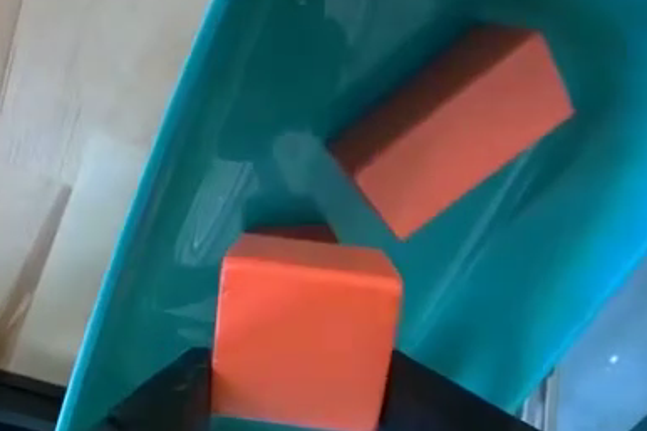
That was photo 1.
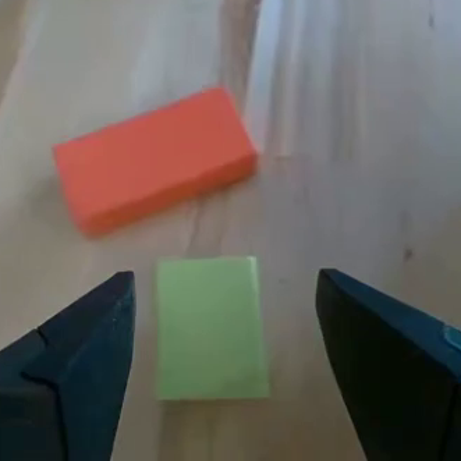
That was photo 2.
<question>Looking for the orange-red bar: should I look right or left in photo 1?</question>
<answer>Right</answer>
